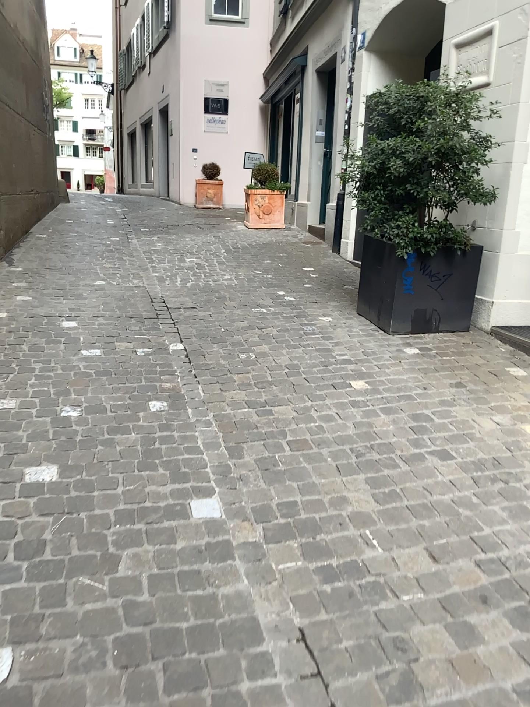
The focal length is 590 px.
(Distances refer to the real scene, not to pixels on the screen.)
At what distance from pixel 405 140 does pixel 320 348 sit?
55.4 inches

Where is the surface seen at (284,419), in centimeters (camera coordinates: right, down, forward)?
(10, 35, 281)

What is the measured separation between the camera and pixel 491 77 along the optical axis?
13.0 feet

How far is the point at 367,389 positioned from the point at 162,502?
4.56 ft

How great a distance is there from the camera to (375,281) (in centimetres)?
409

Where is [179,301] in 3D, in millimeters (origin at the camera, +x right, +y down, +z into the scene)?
(-674, -356, 4680)

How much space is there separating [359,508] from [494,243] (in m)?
2.58

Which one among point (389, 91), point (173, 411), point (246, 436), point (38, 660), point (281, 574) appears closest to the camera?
point (38, 660)

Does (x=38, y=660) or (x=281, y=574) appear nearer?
(x=38, y=660)

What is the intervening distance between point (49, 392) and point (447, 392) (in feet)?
6.73

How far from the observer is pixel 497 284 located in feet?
13.3

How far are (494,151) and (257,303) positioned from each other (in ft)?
6.61

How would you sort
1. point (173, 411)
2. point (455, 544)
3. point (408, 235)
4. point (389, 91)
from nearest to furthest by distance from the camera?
point (455, 544), point (173, 411), point (408, 235), point (389, 91)

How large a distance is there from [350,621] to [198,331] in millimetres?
2557

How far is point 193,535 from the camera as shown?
1.99 m

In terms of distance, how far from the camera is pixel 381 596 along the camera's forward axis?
177 cm

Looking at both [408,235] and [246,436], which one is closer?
[246,436]

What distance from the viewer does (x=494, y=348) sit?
379 cm

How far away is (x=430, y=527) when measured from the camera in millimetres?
2080

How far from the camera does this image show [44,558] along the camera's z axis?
5.96 ft

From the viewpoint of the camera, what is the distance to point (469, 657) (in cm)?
158

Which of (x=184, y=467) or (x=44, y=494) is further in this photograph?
(x=184, y=467)

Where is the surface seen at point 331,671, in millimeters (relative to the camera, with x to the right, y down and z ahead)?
(177, 856, 1544)
